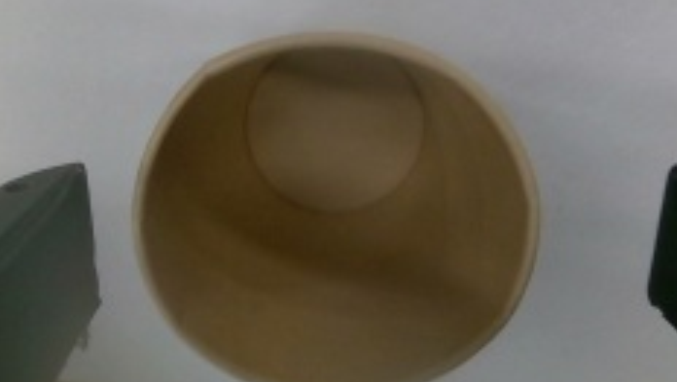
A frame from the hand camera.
Input: What's the length of the vector from the surface at column 153, row 199 to the tan cup near column 339, row 211?
Output: 8.3 centimeters
Input: From the camera, how far is the tan cup near column 339, row 211?
Output: 19.5 centimeters
Input: Ranking the surface at column 634, row 365 and the surface at column 328, row 129 by distance from the camera, which comes out farther?
Output: the surface at column 634, row 365
Input: Is the gap between the camera and the surface at column 634, row 36 smaller than 8.4 centimeters?
Output: no
Input: How far off is the surface at column 153, row 199 from whoever took this picture?
Output: 12.0 centimeters
Input: Give the depth of the surface at column 138, row 228 relative to the camera.
Output: 11.6 centimeters
Input: Estimate how far from the lens the surface at column 625, row 121 is.
Output: 19.0 centimeters
Input: Depth estimate for the surface at column 144, row 179, please.
Output: 11.3 centimeters
